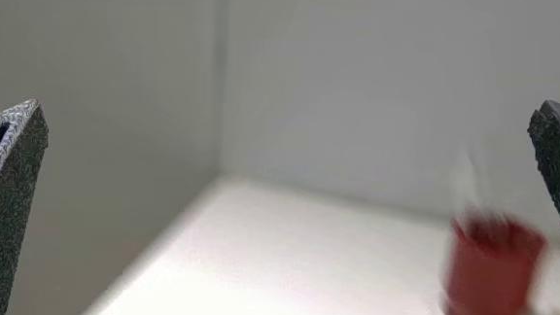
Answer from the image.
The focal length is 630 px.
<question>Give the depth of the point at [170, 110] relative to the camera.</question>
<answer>Approximately 84.2 centimeters.</answer>
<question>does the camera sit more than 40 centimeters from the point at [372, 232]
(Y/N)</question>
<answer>Y.</answer>
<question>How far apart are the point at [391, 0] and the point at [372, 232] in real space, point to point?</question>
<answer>Approximately 25.9 centimeters.</answer>
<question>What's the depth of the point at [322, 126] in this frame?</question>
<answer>Approximately 78.2 centimeters.</answer>
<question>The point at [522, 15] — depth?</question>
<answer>Approximately 66.3 centimeters.</answer>
